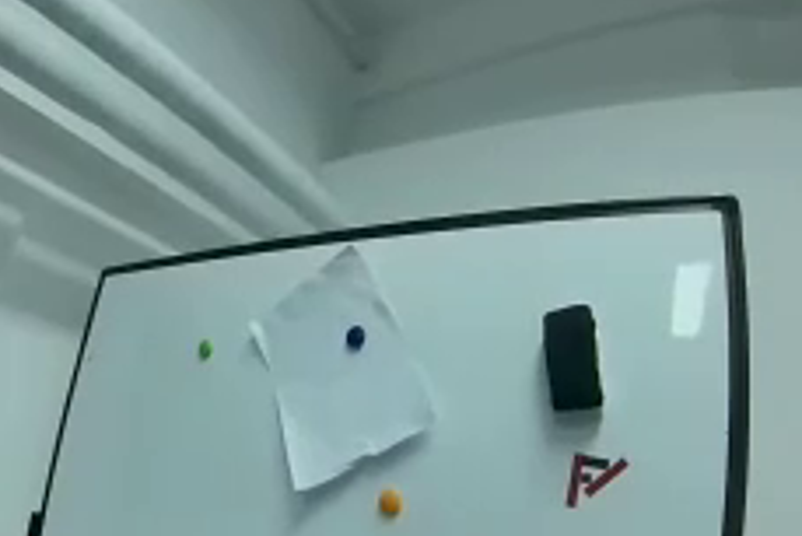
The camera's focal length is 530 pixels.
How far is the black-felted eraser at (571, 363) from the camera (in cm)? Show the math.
Physical span: about 10.8 cm
Edges: (566, 310), (577, 411)
Span in the image = sqrt((577 - 566)^2 + (411 - 310)^2) = 102 px
Depth = focal length * physical span / span in the image = 530 * 10.8 / 102 = 56.1 cm
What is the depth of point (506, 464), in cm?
57.2
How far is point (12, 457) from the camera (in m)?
1.186
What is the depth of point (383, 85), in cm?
214.5
